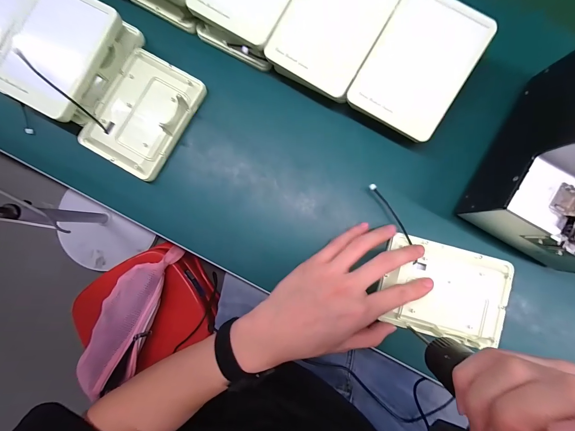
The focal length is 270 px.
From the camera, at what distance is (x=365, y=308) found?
0.252 m

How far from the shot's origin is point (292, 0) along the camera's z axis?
0.952 ft

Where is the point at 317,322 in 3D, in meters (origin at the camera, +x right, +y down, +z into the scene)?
(0.028, 0.100, 0.253)

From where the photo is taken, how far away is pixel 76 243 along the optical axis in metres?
0.940

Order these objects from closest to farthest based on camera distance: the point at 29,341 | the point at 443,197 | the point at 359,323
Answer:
the point at 359,323
the point at 443,197
the point at 29,341

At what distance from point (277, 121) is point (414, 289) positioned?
0.784 feet

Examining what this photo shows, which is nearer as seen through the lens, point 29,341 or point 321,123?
point 321,123

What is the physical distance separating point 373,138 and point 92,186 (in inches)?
13.31

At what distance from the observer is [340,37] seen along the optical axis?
0.952 feet

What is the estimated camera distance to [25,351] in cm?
85.6

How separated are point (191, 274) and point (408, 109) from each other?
1.824ft

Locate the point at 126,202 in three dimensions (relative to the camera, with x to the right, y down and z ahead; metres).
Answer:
(-0.187, -0.016, 0.315)

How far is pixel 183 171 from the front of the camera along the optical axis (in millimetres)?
320

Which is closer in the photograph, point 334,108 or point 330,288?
point 330,288

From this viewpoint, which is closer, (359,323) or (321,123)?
(359,323)

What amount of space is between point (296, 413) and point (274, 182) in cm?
30.5

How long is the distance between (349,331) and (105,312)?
1.735 ft

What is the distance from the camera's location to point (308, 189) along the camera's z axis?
322 millimetres

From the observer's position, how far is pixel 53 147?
12.73 inches

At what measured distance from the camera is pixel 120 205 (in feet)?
1.050

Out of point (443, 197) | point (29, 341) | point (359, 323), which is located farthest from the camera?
point (29, 341)

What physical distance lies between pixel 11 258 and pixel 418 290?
1019 millimetres

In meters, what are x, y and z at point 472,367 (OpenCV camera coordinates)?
(0.113, 0.093, 0.166)
